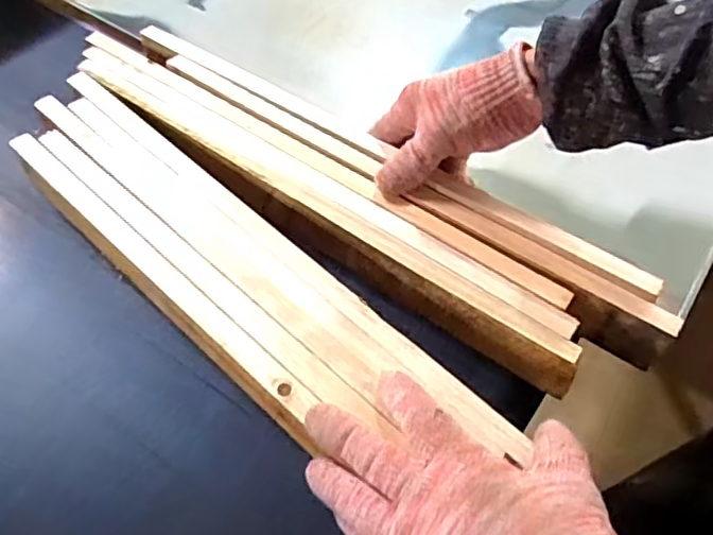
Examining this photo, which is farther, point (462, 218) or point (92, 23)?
point (92, 23)

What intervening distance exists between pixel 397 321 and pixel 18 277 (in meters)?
0.30

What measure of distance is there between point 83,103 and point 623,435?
1274mm

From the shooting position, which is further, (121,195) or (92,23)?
(92,23)

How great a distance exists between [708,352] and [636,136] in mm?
1180

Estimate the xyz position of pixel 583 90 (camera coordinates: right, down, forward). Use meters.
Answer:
(0.147, -0.115, 0.416)

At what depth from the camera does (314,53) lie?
0.67m

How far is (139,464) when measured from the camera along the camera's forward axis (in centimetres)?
42.8

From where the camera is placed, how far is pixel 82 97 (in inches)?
21.97

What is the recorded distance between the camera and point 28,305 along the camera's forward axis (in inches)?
19.30

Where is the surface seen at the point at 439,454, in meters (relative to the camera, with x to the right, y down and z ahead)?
(0.043, 0.097, 0.331)

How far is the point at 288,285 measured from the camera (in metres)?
0.44

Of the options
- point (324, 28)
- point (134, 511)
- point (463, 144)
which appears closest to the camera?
point (134, 511)

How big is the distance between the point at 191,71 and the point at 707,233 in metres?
0.46

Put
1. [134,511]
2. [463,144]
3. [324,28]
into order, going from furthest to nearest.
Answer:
[324,28]
[463,144]
[134,511]

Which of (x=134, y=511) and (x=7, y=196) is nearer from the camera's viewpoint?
(x=134, y=511)

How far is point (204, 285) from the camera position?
0.44 metres

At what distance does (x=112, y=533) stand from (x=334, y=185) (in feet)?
0.94

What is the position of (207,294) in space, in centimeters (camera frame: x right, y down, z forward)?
(-10.2, 1.9, 43.9)

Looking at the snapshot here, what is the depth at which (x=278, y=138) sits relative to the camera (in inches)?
20.74

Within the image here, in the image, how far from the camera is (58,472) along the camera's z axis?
42.3 cm

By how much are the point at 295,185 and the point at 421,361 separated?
0.581ft

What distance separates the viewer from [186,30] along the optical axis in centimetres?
67.9
